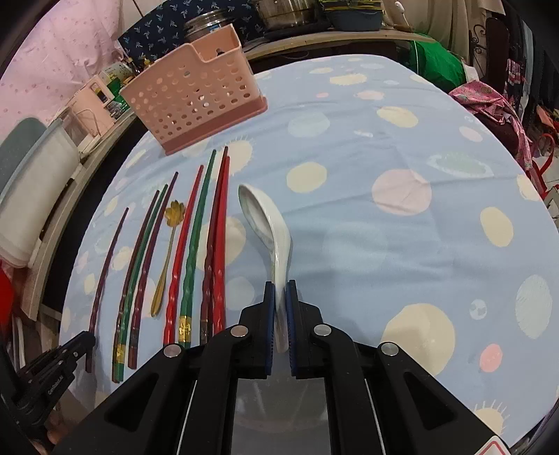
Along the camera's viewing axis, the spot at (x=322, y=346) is 7.2cm out.
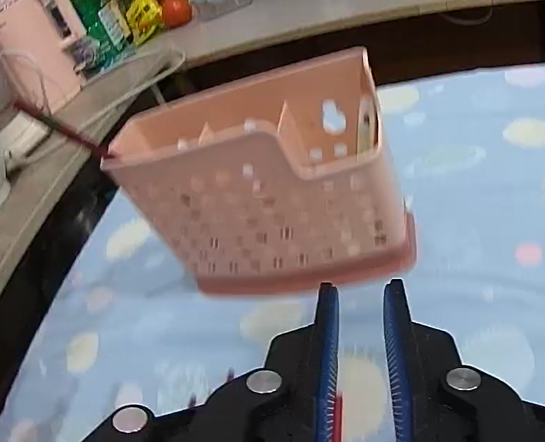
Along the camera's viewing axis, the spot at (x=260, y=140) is 23.3cm out.
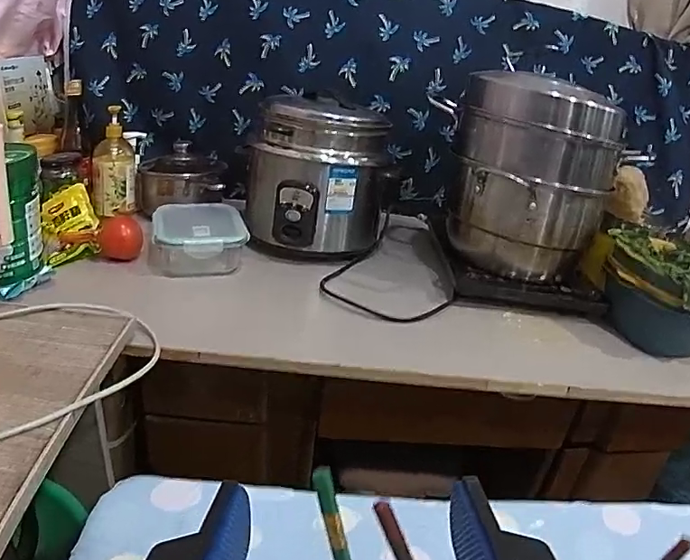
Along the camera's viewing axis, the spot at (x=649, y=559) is 43.6cm out.
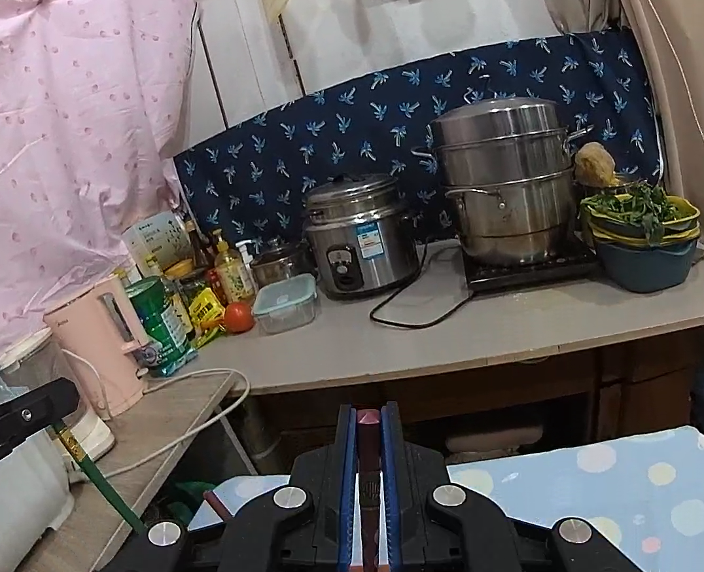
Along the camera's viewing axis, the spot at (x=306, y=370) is 70.2cm out.
